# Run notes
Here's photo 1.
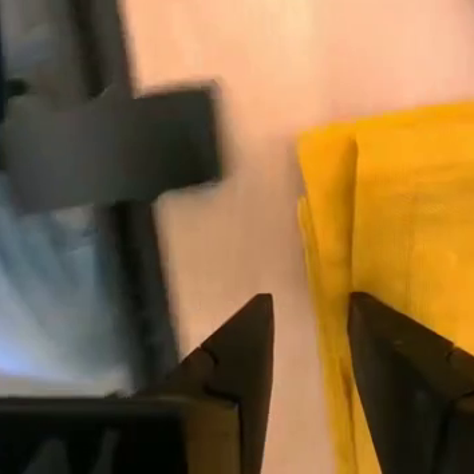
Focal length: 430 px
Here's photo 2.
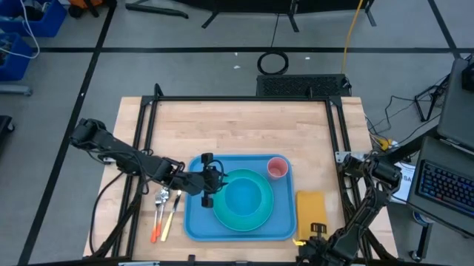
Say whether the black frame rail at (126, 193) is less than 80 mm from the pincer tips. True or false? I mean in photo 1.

True

